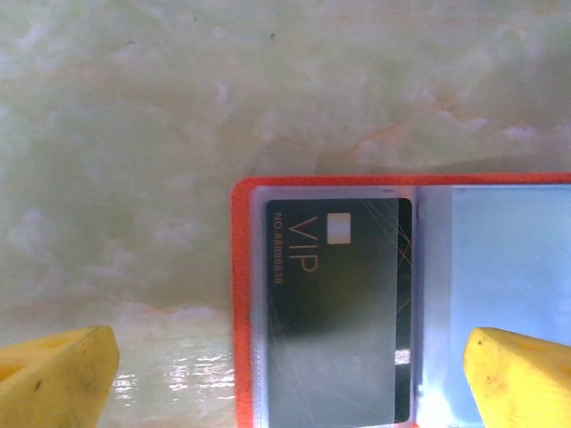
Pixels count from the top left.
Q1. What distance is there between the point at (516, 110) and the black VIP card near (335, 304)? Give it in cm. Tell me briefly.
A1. Somewhere around 11.2 centimeters.

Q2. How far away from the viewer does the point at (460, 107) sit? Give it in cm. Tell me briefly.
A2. Maybe 14.3 centimeters.

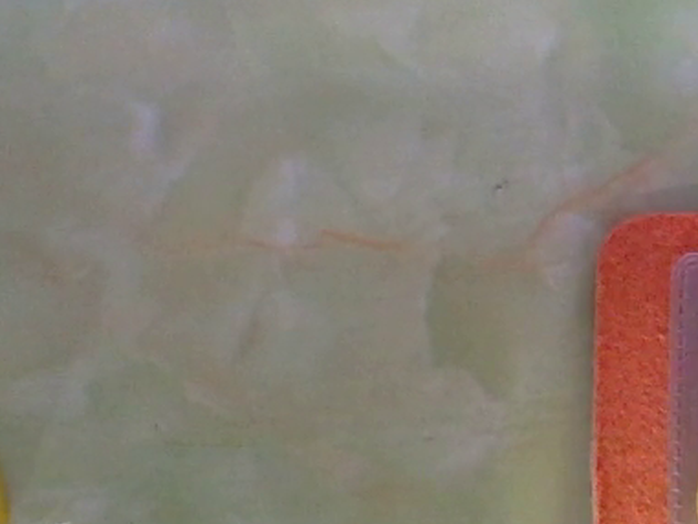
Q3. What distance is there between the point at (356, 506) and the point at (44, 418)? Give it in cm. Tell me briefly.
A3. Somewhere around 4.3 centimeters.

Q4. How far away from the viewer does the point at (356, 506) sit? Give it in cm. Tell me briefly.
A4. Maybe 10.1 centimeters.

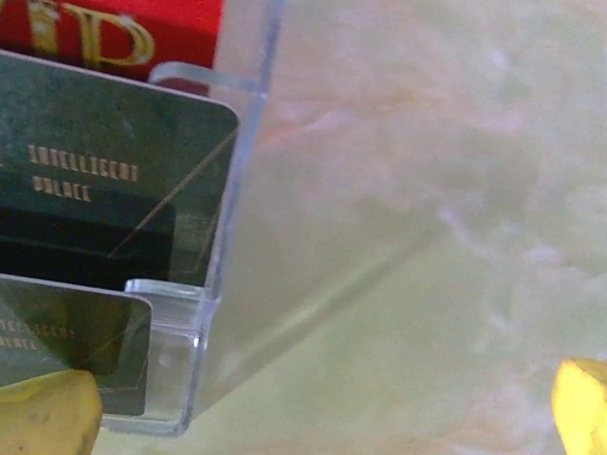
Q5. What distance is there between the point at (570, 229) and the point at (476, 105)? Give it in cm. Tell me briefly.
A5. Somewhere around 5.3 centimeters.

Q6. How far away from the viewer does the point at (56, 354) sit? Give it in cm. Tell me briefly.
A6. Maybe 8.9 centimeters.

